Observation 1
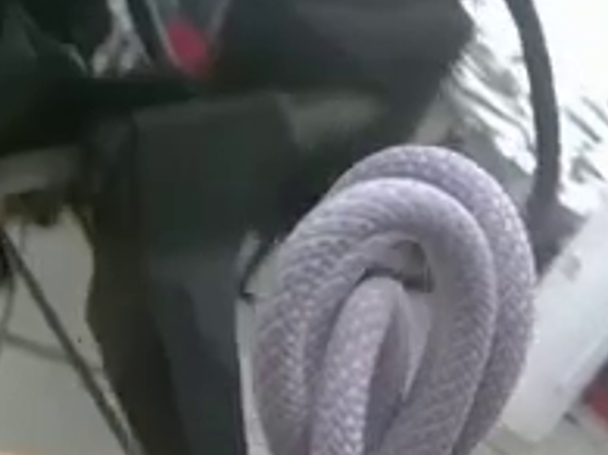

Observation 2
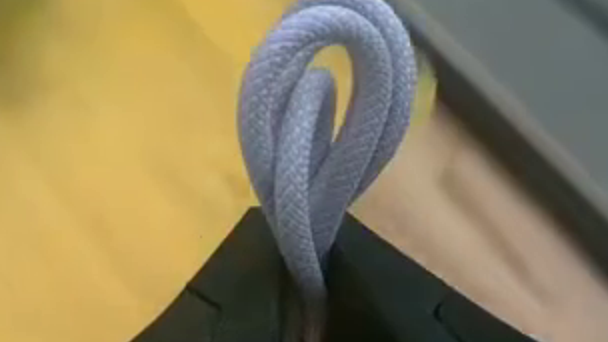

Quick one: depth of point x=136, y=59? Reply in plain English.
The depth of point x=136, y=59 is 37 centimeters.

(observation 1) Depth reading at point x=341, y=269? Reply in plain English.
The camera's distance to point x=341, y=269 comes out to 9 centimeters.

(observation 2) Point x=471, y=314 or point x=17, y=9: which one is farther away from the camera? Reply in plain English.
Measured from the camera, the farther of point x=471, y=314 and point x=17, y=9 is point x=17, y=9.

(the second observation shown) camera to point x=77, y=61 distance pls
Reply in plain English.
In camera coordinates, point x=77, y=61 has a depth of 36 centimeters.

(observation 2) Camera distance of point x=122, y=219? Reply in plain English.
By my estimate, point x=122, y=219 is 33 centimeters from the camera.

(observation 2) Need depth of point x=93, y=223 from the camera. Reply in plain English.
Measured from the camera, point x=93, y=223 is 32 centimeters away.

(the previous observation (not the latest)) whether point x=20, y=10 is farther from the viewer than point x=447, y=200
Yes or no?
Yes.

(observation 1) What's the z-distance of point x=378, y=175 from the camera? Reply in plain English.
Relative to the camera, point x=378, y=175 sits at a depth of 9 centimeters.

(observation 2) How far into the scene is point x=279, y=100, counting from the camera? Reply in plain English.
The image puts point x=279, y=100 at a depth of 9 centimeters.

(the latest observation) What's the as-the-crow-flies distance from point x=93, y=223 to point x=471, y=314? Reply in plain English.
Going straight from point x=93, y=223 to point x=471, y=314 covers 28 centimeters.

